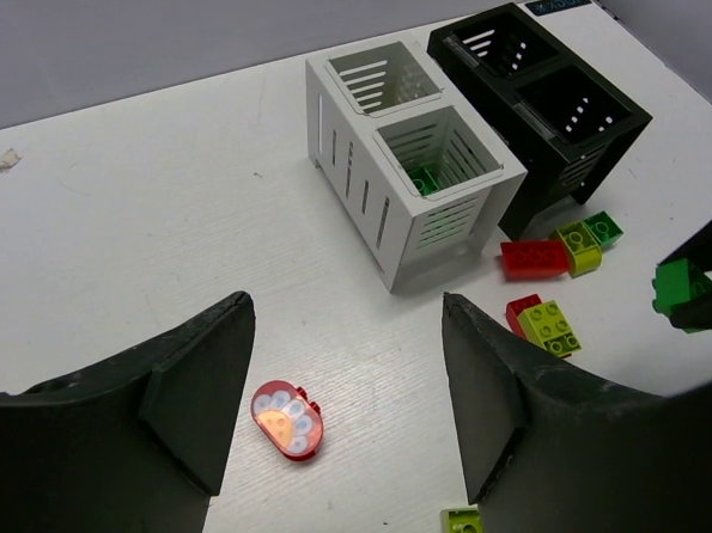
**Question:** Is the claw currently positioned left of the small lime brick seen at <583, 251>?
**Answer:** Yep

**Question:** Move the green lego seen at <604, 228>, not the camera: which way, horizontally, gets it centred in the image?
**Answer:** Left

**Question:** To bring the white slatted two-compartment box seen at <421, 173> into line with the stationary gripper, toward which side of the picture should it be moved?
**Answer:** Left

